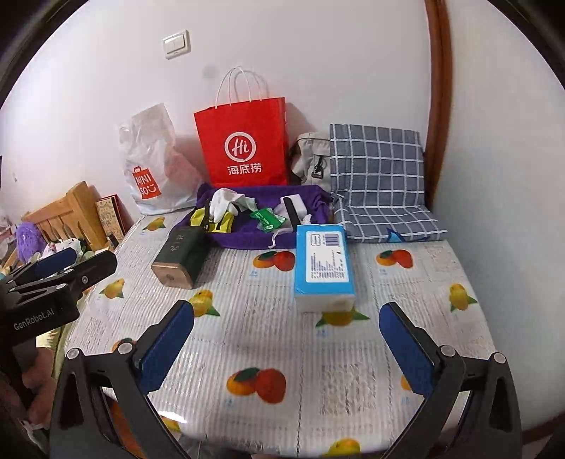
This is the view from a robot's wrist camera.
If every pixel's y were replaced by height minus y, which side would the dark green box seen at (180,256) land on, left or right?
left
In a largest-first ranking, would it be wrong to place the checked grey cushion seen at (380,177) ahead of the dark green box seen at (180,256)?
no
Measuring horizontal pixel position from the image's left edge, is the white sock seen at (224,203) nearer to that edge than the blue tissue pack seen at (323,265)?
yes
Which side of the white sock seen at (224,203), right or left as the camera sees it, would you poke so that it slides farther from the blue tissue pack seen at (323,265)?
right
